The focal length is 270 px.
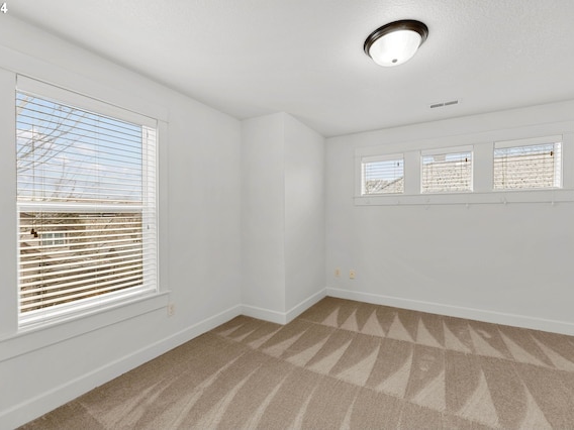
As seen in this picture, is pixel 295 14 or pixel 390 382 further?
pixel 390 382

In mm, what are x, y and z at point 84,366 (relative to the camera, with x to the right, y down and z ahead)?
(-1434, 1077, 1903)

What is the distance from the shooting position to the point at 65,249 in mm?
1842

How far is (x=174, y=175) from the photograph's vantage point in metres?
2.56

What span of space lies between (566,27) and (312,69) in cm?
160

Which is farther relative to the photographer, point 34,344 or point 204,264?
point 204,264

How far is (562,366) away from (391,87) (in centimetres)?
276

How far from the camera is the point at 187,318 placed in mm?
2680

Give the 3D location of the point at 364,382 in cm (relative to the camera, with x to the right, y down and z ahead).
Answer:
(59, 127, 205)

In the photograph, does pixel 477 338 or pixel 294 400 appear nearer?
pixel 294 400

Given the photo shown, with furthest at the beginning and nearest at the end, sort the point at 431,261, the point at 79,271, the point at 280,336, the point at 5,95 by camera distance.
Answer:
the point at 431,261 → the point at 280,336 → the point at 79,271 → the point at 5,95

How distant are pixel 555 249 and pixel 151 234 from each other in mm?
4078

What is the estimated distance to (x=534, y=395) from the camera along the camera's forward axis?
1.90m

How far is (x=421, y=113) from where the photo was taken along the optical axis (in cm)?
318

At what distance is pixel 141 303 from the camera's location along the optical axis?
2.25 metres

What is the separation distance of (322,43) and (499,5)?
1.00 meters

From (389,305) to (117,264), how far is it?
10.6 feet

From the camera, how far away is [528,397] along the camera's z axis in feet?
6.16

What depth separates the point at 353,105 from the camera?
293cm

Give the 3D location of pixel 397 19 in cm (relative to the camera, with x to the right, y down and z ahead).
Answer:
(66, -117, 162)

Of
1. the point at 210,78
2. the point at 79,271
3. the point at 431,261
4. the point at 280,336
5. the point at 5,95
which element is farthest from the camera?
the point at 431,261

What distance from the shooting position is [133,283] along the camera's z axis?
2.27 m

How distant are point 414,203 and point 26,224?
12.4 ft
